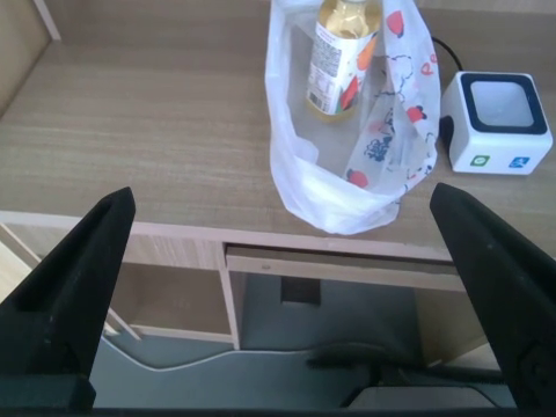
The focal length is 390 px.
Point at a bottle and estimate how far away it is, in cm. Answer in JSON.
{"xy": [350, 17], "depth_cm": 39.9}
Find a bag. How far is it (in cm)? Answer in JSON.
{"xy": [350, 163], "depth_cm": 46.0}
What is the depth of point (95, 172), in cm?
46.3
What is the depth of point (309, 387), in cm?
98.0
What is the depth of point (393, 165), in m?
0.44
